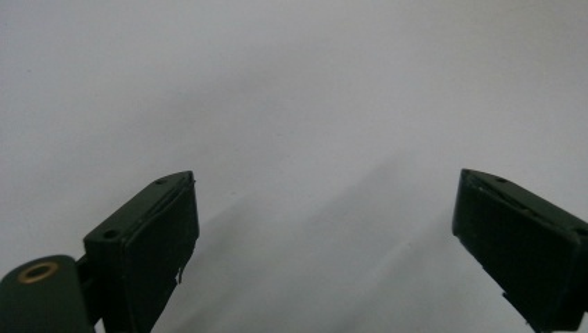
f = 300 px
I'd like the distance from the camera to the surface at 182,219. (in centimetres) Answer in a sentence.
Measured from the camera, the surface at 182,219 is 7.7 cm away.
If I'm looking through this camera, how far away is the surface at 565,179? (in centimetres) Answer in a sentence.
The distance between the lens and the surface at 565,179 is 12.9 cm.
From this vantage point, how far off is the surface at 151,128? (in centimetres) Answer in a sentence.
Along the camera's viewing axis, the surface at 151,128 is 13.2 cm out.
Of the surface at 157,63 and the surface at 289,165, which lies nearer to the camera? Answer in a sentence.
In the depth comparison of the surface at 157,63 and the surface at 289,165, the closer one is the surface at 289,165.
